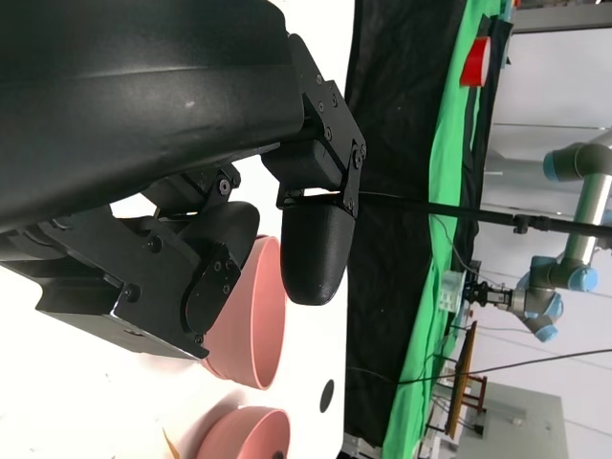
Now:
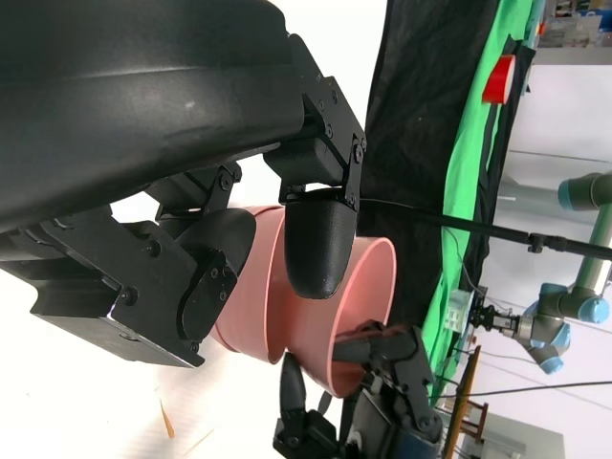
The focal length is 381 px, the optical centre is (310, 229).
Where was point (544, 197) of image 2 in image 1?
[531, 169]
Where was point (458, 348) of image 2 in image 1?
[455, 325]
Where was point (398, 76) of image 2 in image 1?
[374, 66]
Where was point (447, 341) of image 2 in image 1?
[443, 321]
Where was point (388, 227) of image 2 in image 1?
[377, 218]
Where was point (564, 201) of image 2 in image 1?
[549, 173]
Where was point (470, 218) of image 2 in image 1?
[457, 202]
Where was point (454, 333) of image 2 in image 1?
[449, 313]
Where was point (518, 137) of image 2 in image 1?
[502, 109]
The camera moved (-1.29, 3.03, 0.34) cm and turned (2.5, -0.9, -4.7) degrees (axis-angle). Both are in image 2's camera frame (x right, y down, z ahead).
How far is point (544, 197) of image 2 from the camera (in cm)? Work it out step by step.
Match in image 1: (531, 169)
Lens distortion: small
With the camera's turn undone = (531, 169) rotated by (-2.5, 0.9, 4.7) degrees = (541, 204)
Parallax in y = 204 − 197 = 7 px, too small to triangulate
Depth ≈ 211.6 cm
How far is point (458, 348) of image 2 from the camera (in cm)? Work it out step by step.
Match in image 1: (455, 325)
Lens distortion: small
With the camera's turn undone = (455, 325) rotated by (-2.5, 0.9, 4.7) degrees = (455, 356)
Parallax in y = 356 − 348 = 8 px, too small to triangulate
Depth ≈ 142.5 cm
